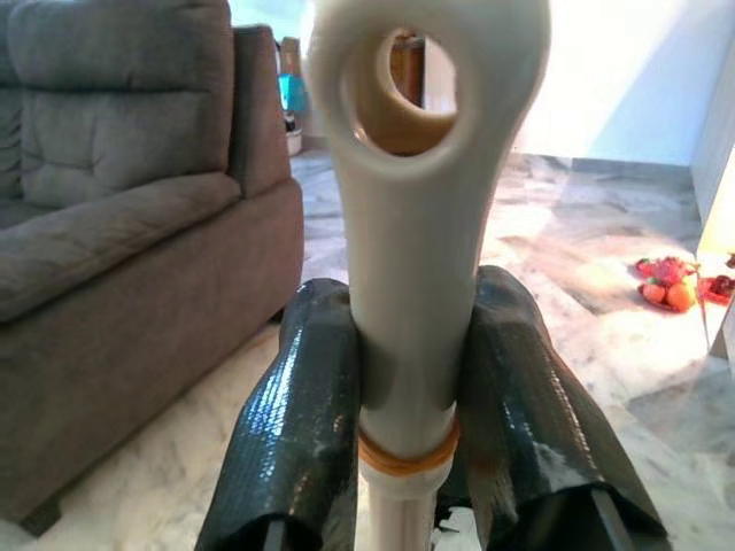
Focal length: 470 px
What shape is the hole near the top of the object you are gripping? Round, slightly oval
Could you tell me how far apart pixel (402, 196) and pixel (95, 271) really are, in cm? 92.7
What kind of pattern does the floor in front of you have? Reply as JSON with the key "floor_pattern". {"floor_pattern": "marbled"}
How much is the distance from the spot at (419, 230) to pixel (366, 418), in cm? 4.4
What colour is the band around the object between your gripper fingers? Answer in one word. Orange
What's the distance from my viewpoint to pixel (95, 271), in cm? 84.1
